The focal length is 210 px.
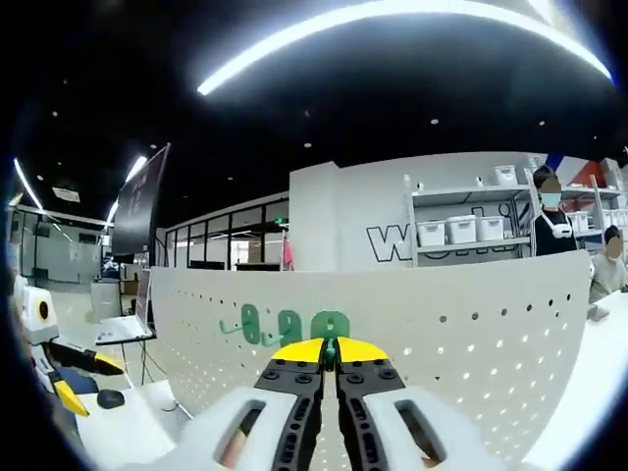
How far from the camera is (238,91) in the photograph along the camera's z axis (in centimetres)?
158.2

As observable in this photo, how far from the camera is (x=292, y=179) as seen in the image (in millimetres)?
3047

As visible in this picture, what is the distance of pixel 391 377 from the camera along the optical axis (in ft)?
0.23

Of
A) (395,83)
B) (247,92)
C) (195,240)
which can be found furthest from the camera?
(195,240)

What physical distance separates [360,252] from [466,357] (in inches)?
102.48

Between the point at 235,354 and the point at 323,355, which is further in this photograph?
the point at 235,354

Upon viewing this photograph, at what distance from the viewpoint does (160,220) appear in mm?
4590

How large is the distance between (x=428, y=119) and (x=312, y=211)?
1955 mm

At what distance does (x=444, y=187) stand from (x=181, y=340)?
2.88m

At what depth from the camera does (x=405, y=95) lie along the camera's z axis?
165.1 centimetres

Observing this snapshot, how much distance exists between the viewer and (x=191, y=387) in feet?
0.85

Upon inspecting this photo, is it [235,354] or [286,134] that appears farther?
[286,134]

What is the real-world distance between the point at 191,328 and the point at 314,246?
2481 millimetres

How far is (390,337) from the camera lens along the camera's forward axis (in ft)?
0.46

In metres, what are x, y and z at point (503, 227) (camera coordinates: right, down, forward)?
(1.895, -0.150, 1.606)

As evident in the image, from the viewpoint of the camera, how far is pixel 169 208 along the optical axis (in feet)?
13.19

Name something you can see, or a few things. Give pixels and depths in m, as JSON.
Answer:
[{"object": "pegboard", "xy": [472, 343], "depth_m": 0.113}]

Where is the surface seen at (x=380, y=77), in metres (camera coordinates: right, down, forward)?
(0.514, -1.559, 1.463)
